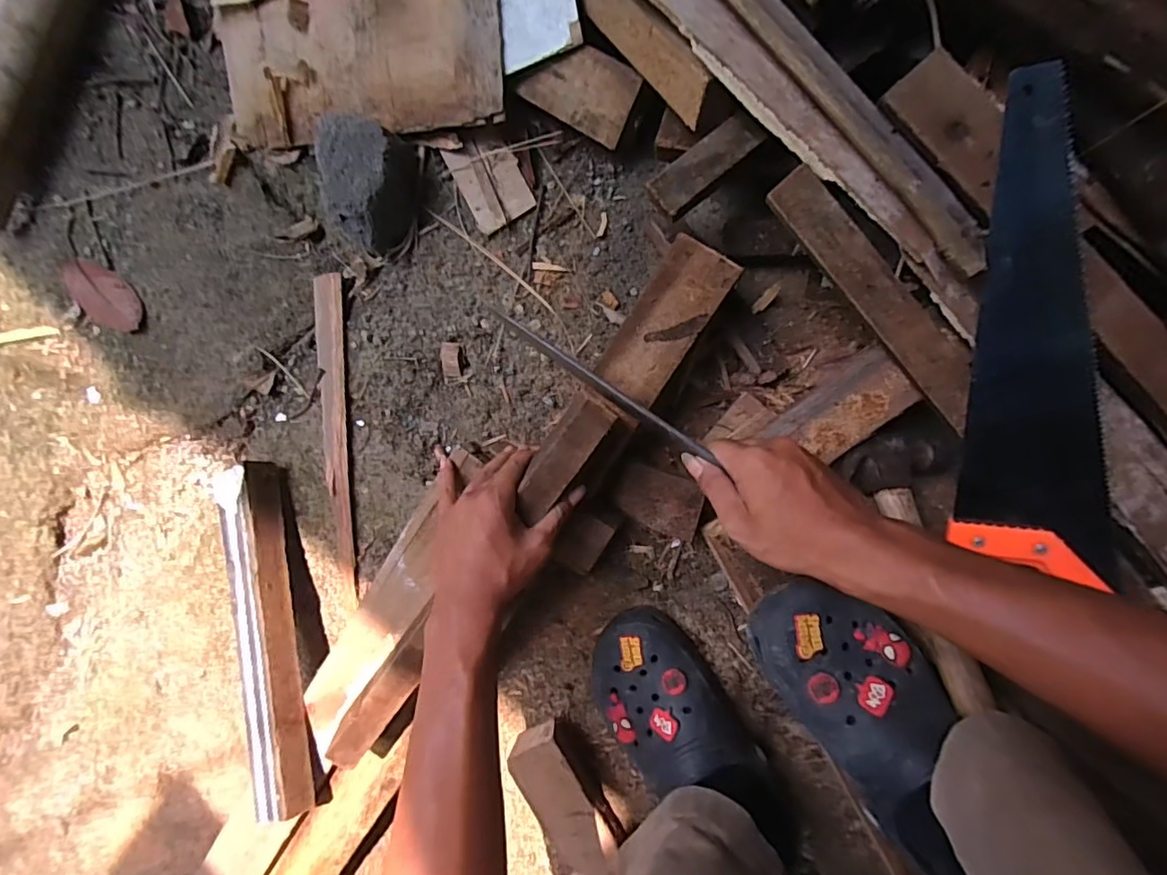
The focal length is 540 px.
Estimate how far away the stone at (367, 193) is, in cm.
55.1
